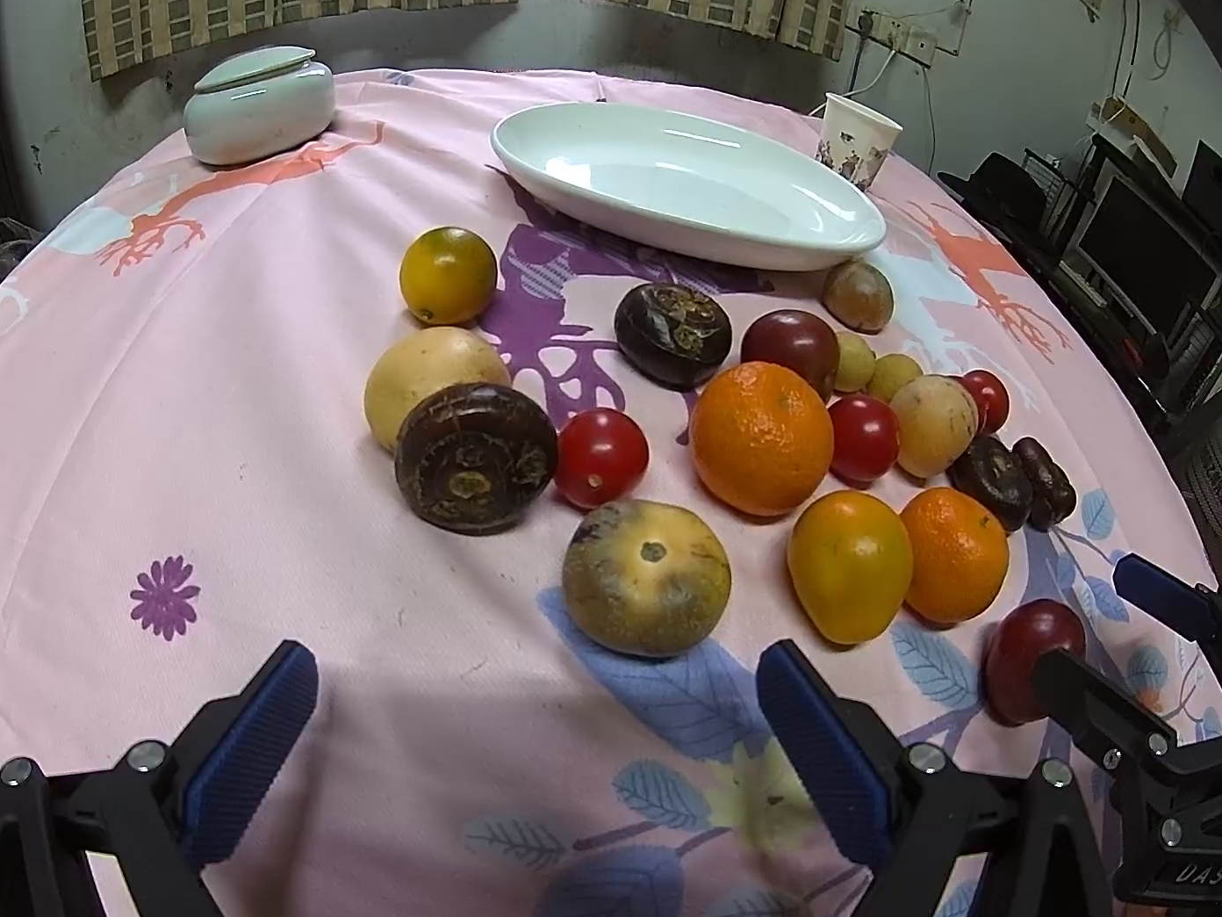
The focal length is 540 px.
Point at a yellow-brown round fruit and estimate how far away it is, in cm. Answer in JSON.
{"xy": [644, 567], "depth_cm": 11.9}
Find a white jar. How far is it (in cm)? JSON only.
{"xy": [259, 104], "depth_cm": 29.9}
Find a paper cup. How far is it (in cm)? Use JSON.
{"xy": [853, 143], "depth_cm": 31.3}
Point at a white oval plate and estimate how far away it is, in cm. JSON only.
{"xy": [664, 179], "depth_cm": 31.1}
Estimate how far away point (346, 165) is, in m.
0.311
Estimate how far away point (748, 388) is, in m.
0.144
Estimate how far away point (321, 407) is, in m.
0.176
